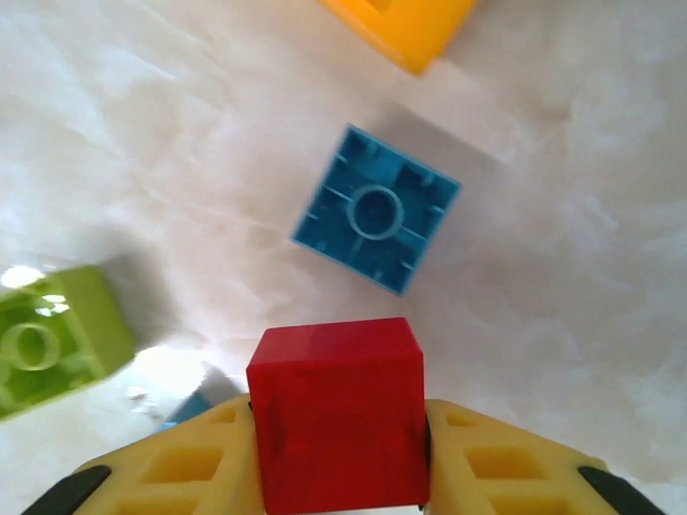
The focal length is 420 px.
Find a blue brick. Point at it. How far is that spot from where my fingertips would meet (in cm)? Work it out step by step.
Where the fingertips would meet: pixel (346, 421), depth: about 9.3 cm
Blue brick: pixel (380, 204), depth: about 10.8 cm
Ahead = object depth - fingertip depth = 10.8 - 9.3 = 1.5 cm
Right of the fingertips: about 0.9 cm
Down from the fingertips: about -5.0 cm
Distance = sqrt(ahead^2 + right^2 + down^2) = sqrt(1.5^2 + 0.9^2 + (-5.0)^2) = 5.3 cm
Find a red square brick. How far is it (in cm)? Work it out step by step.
Position in the image: (337, 388)
Edge pixels: (256, 424), (422, 410)
Size in the image = sqrt((422 - 256)^2 + (424 - 410)^2) = 167 px
Physical size: about 3.0 cm
Distance = focal length * physical size / size in the image = 420 * 3.0 / 167 = 7.5 cm
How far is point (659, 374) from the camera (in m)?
0.132
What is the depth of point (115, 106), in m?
0.125
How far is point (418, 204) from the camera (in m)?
0.109
